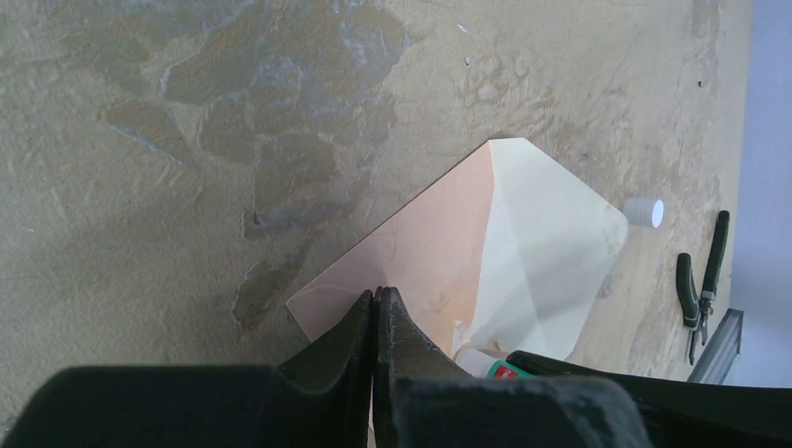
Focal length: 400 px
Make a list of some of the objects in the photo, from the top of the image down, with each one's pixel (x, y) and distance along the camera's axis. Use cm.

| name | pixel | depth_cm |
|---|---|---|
| white bottle cap | [642, 212] | 27.9 |
| white envelope | [509, 250] | 20.5 |
| black-handled pliers | [697, 309] | 41.5 |

